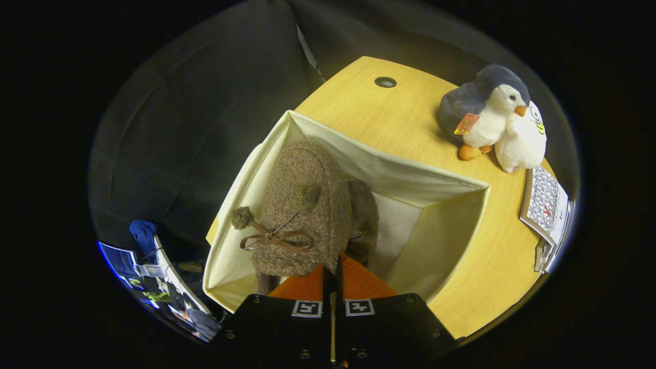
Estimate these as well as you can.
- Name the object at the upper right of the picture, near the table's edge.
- A plush penguin
- what is distance of the spot at x=205, y=134 to the camera
Use centimetres.
- Approx. 47.7cm.
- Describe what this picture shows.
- A fisheye view from a gripper shows fuzzy brown footwear with a bow in a cream fabric box on a wooden table, with plush toys nearby.
- How much farther into the scene does the wooden table located at x=400, y=118 lie than the cream fabric storage box located at x=395, y=171? Use centimetres.
- Approx. 16.5cm.
- Tell me the distance from the viewpoint to the fuzzy brown shoe located at x=302, y=205. Use centimetres.
- Approx. 12.4cm.
